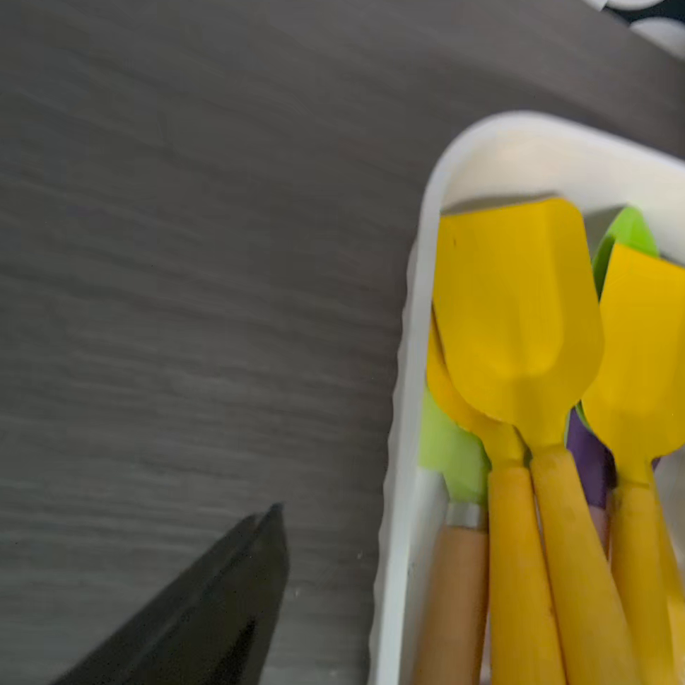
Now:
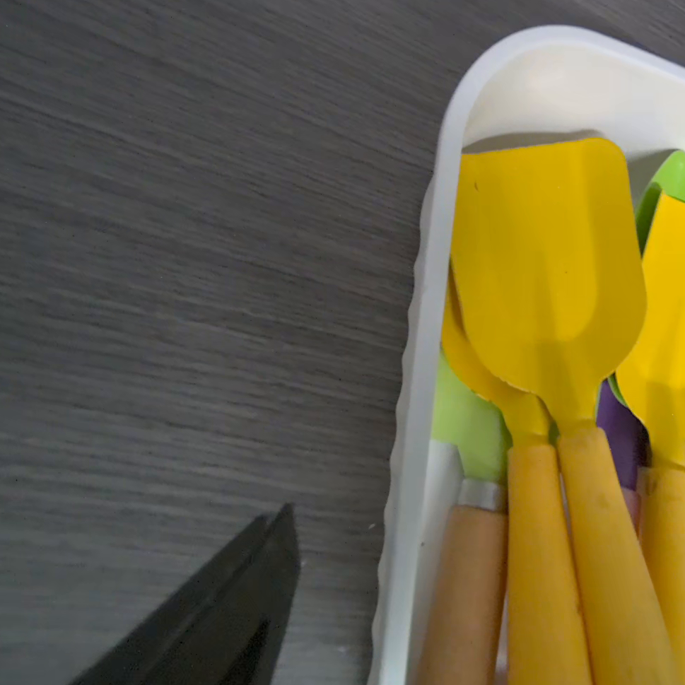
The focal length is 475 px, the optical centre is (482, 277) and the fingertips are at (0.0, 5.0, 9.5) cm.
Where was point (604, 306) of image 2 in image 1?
[569, 344]
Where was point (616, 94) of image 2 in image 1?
[574, 162]
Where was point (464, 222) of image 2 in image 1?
[444, 273]
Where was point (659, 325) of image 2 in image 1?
[620, 359]
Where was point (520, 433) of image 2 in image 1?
[498, 458]
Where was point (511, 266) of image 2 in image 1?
[486, 311]
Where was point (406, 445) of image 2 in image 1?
[398, 471]
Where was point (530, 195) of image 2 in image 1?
[501, 249]
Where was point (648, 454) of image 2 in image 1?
[615, 476]
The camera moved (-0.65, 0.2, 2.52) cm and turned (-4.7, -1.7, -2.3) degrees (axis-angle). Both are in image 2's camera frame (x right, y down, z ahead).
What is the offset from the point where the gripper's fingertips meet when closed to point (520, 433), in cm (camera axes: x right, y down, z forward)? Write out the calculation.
Same point in image 1: (498, 458)
Lens distortion: small
Without the rotation = (498, 458) rotated by (4.7, 1.7, 2.3) degrees = (505, 416)
Disparity in y = 416 - 433 = -17 px
Pixels from centre = 416 - 277 = 139 px
Depth = (focal length × move down - pixels from centre × move ahead) / disparity = (475 × 0.2 - 139 × 2.52) / (-17) = (95 - 350.28) / (-17) = -255.28 / (-17) = 15.0 cm
Right of the camera ≈ 1.2 cm
Down from the camera ≈ 4.6 cm
Offset = (right, down, depth) - fingertips = (1.2, 4.6, 15.0) - (0.0, 5.0, 9.5) = (1.2, -0.4, 5.5) cm
Between the fingers? no
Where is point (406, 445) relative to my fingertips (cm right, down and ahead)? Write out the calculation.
Same point in image 1: (398, 471)
Lens distortion: small, but non-square pixels can throw off triangulation
Depth by eye ≈ 10.8 cm
Right of the camera ≈ -1.7 cm
Down from the camera ≈ 3.6 cm
Offset = (right, down, depth) - fingertips = (-1.7, 3.6, 10.8) - (0.0, 5.0, 9.5) = (-1.7, -1.4, 1.3) cm
Between the fingers? no
